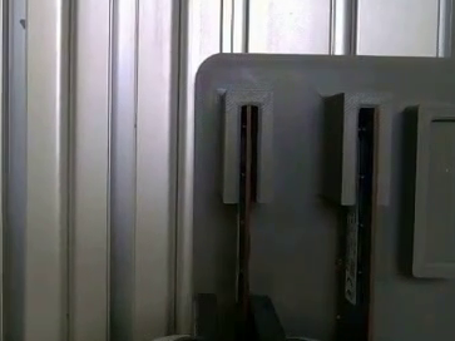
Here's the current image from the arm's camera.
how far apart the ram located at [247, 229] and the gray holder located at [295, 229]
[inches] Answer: Somewhere around 0.8 inches.
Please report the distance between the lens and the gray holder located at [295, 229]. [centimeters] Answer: 17.4 centimeters.
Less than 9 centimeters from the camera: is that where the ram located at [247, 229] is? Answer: no
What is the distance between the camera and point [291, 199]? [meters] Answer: Depth: 0.173 meters.
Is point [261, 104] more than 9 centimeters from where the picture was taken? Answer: yes
